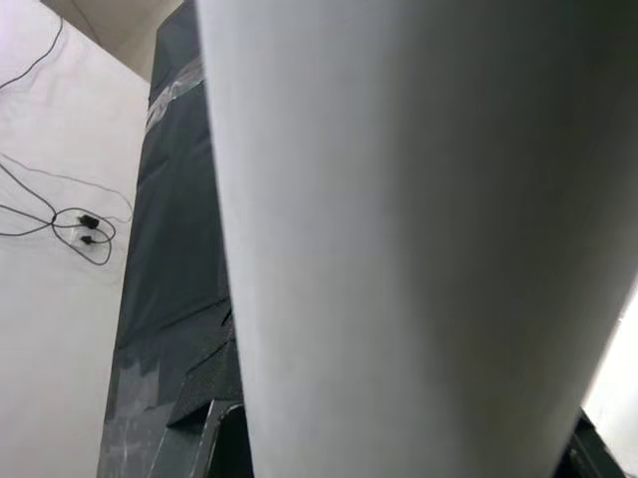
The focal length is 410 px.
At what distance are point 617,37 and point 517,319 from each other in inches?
1.32

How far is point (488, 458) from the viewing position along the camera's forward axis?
0.198ft

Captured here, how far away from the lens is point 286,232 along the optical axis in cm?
5.2

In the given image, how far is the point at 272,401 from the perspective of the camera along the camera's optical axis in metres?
0.063

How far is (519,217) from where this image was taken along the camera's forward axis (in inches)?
1.83

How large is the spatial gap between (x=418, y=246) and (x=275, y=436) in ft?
0.131

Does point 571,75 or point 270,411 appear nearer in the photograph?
point 571,75

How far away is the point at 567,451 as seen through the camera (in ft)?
0.207

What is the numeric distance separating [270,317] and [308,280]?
0.010m

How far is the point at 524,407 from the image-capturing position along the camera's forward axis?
5.8 centimetres

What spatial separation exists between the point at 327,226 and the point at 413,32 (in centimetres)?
2.3

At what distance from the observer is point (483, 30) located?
0.139 ft

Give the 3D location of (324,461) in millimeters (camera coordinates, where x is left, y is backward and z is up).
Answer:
(0, -62, -35)

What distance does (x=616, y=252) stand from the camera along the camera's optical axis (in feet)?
0.171

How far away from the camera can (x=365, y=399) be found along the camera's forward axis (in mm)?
57

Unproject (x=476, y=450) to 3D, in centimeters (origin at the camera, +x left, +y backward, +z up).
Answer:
(-2.3, -6.0, -3.2)

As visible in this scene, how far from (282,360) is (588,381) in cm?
4.9

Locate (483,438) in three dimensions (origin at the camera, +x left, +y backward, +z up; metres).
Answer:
(-0.024, -0.059, -0.030)
